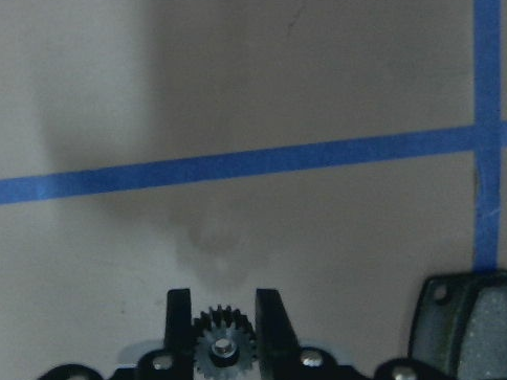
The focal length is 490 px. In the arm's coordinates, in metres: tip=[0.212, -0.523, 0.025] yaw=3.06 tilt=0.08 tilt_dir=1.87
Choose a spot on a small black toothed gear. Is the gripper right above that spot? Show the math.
Small black toothed gear: pixel (225, 353)
Going straight down, the gripper lands at: (222, 319)
Offset right in the image ~ 0.000 m
Offset up in the image ~ -0.008 m
Image right, in the arm's axes = (cos(yaw), sin(yaw)) = (cos(3.06), sin(3.06)) = (-0.997, 0.082)
Image up, in the arm's axes = (-sin(yaw), cos(yaw)) = (-0.082, -0.997)
Move = offset right * image right + offset up * image up = 0.000 * (-0.997, 0.082) + (-0.008) * (-0.082, -0.997) = (0.001, 0.008) m
New position = tip + move = (0.212, -0.523) + (0.001, 0.008) = (0.213, -0.515) m
Distance to move = sqrt(0.001**2 + 0.008**2) = 0.008 m
Lined up (within 0.02 m)? 0.008 < 0.02, so yes
